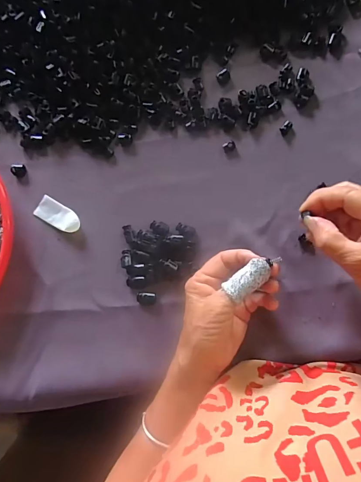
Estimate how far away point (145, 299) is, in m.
0.37
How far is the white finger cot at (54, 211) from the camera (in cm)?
39.1
